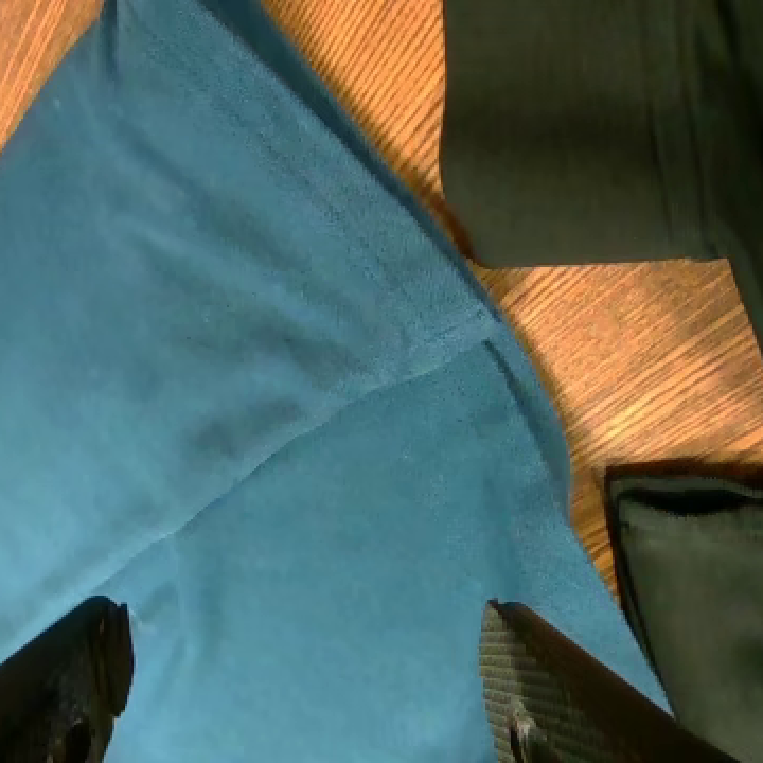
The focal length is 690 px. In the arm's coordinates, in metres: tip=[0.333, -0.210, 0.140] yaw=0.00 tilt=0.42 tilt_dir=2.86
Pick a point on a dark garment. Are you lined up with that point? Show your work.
Dark garment: pixel (736, 191)
Where the gripper would land: (487, 356)
Error right in the image: about 0.059 m
Error up in the image: about 0.055 m
Image right, in the arm's axes = (cos(yaw), sin(yaw)) = (cos(0.00), sin(0.00)) = (1.000, 0.000)
Image up, in the arm's axes = (-sin(yaw), cos(yaw)) = (0.000, 1.000)
Move = error right * image right + error up * image up = 0.059 * (1.000, 0.000) + 0.055 * (0.000, 1.000) = (0.059, 0.055) m
New position = tip + move = (0.333, -0.210) + (0.059, 0.055) = (0.392, -0.155) m
Distance to move = sqrt(0.059^2 + 0.055^2) = 0.081 m
Lined up (within 0.02 m)? 0.081 >= 0.02, so no
